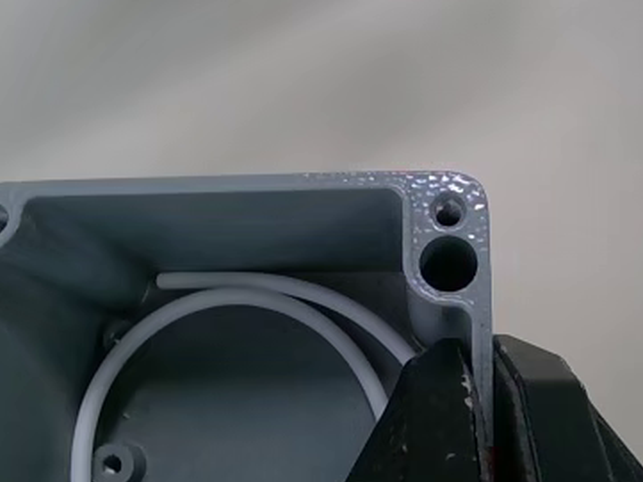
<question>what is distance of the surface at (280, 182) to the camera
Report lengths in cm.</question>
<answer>9.1</answer>
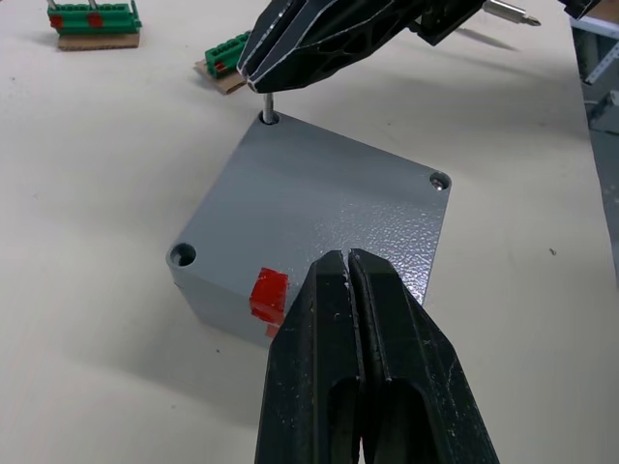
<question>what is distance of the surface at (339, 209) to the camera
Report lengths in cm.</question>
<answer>12.0</answer>
